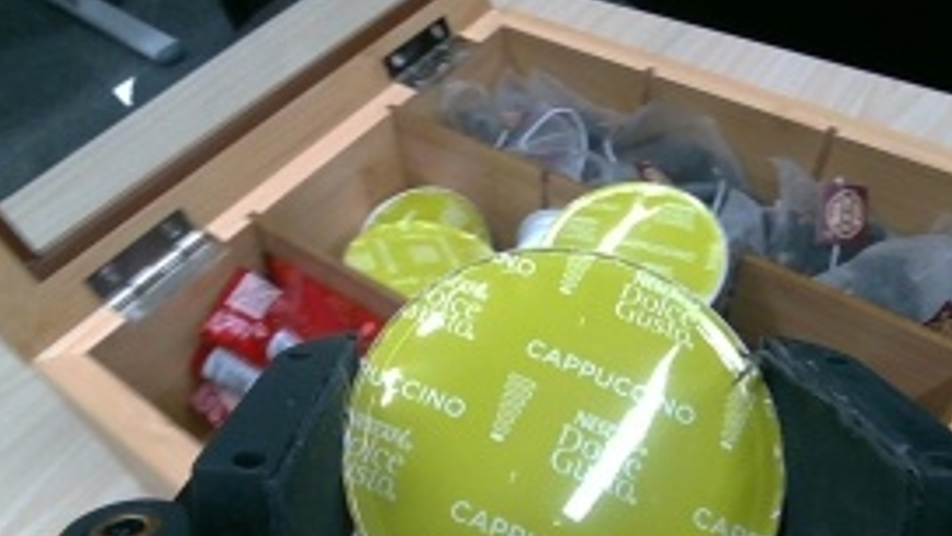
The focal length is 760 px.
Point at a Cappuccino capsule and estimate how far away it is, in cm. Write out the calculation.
Pixel: (558, 460)
Opposite edges: (344, 465), (782, 465)
Size in the image = 782 - 344 = 438 px
Actual size ~ 4.5 cm
Distance from the camera = focal length * actual size / size in the image = 760 * 4.5 / 438 = 7.8 cm
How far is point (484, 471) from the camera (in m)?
0.077
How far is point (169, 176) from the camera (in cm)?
24.1
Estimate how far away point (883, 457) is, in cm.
7.0
